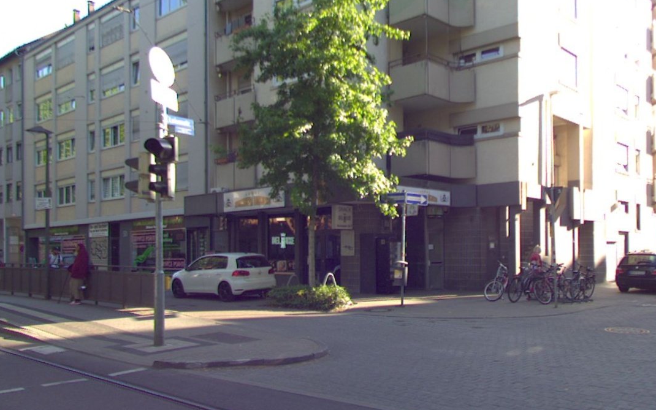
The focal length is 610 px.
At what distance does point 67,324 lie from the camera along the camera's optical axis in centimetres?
1217

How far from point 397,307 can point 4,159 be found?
40.4 meters

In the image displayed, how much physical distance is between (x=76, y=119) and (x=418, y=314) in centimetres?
2994

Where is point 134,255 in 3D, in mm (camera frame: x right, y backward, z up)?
(-10202, -33152, -2674)

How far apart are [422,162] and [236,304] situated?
7710 millimetres

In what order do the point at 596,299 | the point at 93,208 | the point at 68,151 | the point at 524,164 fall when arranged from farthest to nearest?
the point at 68,151 > the point at 93,208 > the point at 524,164 > the point at 596,299

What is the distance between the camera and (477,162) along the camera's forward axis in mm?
21778

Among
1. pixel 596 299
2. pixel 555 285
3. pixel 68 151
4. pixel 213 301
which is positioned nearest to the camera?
pixel 555 285

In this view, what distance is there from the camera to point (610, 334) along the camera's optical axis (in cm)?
1036

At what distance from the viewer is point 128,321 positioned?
12.2 m

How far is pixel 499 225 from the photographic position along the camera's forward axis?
888 inches

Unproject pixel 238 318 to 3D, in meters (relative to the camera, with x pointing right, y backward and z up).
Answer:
(-1.95, -13.48, -2.43)

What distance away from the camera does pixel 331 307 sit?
52.0 feet

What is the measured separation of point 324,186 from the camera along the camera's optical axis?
19.0 m

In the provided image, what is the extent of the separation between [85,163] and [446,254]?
23616mm

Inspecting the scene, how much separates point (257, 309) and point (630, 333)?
30.5 ft

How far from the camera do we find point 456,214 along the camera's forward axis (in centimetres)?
2234

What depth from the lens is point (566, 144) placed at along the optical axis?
24702 mm

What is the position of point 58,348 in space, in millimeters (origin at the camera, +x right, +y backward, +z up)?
(-4282, -9978, -2237)

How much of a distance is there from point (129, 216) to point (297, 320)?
21.8m

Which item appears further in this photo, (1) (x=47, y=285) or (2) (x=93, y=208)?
(2) (x=93, y=208)

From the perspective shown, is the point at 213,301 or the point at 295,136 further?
the point at 213,301

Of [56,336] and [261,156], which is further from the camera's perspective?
[261,156]
